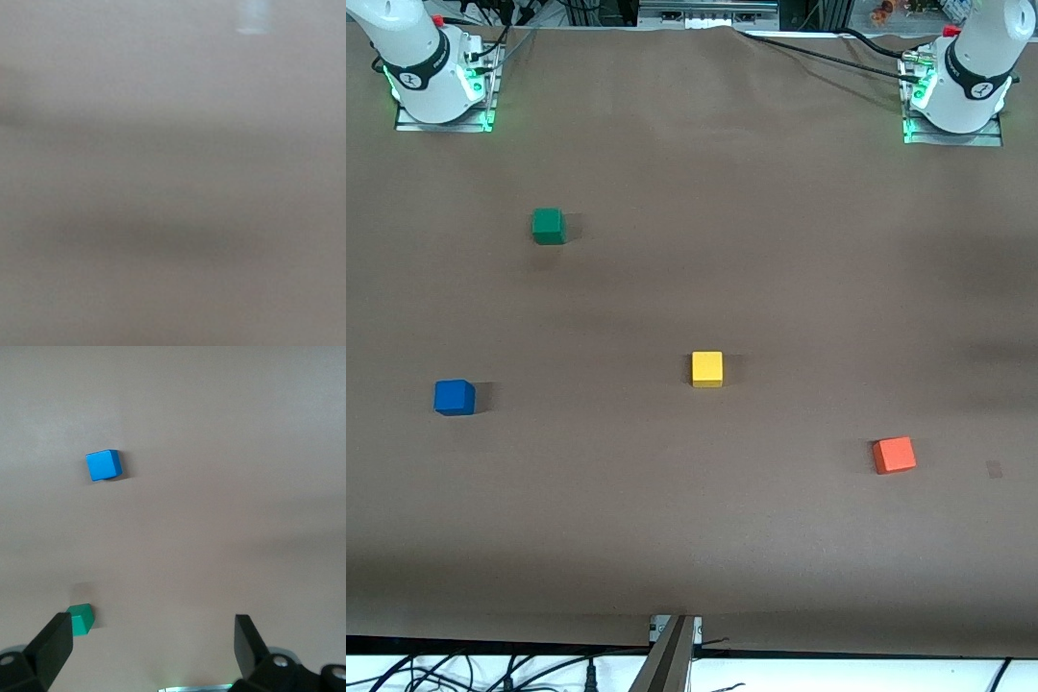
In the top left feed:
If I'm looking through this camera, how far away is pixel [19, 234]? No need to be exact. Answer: That's 54 cm.
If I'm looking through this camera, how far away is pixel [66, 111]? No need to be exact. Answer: That's 51 cm.
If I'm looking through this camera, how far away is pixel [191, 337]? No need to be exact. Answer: That's 56 cm.
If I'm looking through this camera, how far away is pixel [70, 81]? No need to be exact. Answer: That's 51 cm.
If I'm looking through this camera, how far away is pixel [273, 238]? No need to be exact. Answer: That's 54 cm.
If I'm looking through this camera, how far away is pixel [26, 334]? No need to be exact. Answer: That's 56 cm.
